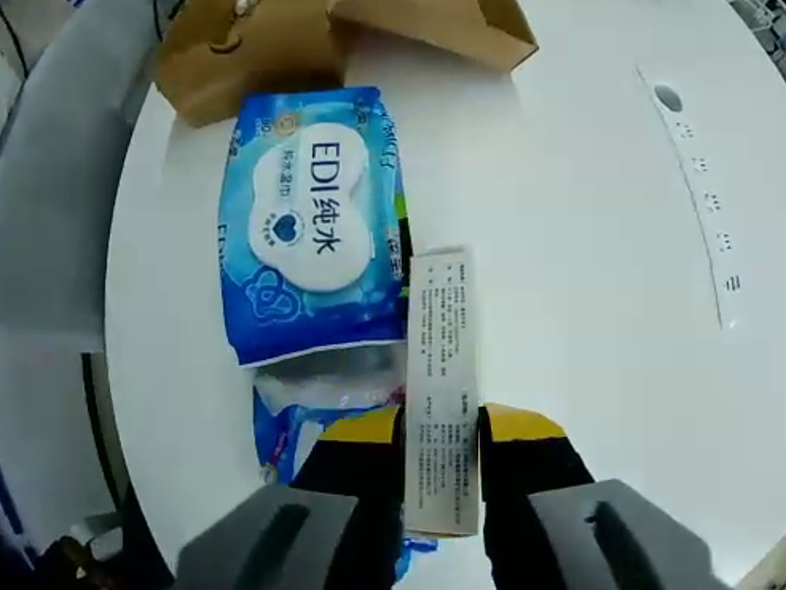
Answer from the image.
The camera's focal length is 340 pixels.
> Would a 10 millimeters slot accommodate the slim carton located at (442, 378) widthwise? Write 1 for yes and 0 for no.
0
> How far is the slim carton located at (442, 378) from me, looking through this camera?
Approximately 118 millimeters.
